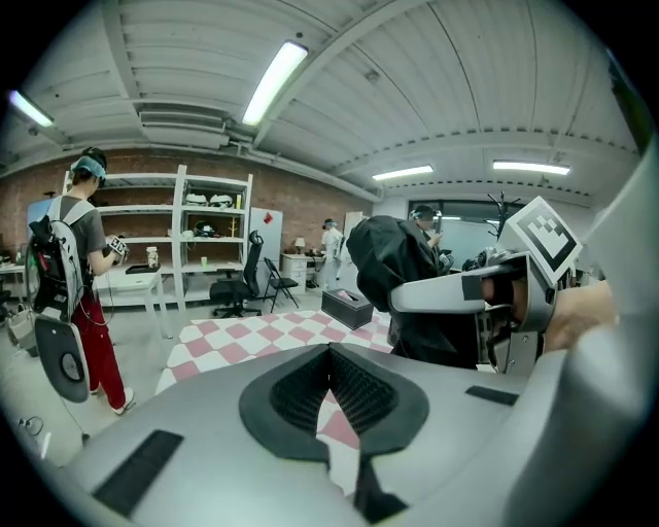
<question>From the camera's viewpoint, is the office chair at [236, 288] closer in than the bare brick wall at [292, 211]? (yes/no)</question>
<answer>Yes</answer>
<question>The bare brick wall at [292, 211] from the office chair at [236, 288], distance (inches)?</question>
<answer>That's roughly 88.9 in.</answer>
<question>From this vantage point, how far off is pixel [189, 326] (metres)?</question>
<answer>0.424 m or so.</answer>
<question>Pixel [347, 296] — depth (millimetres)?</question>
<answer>Around 651 mm.</answer>
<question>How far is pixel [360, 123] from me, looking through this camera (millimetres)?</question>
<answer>Close to 1801 mm.</answer>
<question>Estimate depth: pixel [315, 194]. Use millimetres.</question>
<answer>3555 mm or so.</answer>
